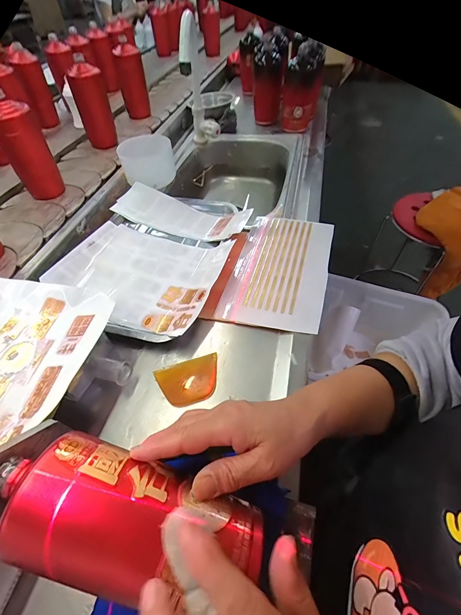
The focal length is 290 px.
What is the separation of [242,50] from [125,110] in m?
0.603

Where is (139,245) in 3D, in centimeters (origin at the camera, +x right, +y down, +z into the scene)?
(-18.3, -12.5, 57.3)

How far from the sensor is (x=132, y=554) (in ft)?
0.610

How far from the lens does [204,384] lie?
371 mm

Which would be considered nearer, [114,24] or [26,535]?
[26,535]

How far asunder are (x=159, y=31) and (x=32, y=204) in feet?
5.035

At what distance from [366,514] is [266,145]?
1.010 metres

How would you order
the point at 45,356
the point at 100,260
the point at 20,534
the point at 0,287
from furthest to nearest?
the point at 100,260
the point at 0,287
the point at 45,356
the point at 20,534

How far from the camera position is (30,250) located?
54.2 cm

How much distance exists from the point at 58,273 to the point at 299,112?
0.863 metres

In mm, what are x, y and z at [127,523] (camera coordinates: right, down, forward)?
(-68, 144, 191)

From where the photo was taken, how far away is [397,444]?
0.837 ft

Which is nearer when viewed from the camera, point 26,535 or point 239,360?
point 26,535

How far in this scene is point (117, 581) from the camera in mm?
183

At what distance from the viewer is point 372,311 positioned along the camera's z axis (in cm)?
108.9

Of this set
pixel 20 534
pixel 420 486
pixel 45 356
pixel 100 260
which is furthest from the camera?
pixel 100 260

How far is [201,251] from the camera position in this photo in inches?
20.98

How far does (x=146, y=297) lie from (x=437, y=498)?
0.428 m

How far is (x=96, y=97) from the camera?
731 millimetres

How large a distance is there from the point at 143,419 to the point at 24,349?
179 mm

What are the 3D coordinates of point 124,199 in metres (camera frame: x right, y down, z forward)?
(-0.237, -0.241, 0.640)

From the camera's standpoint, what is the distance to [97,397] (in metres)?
0.391
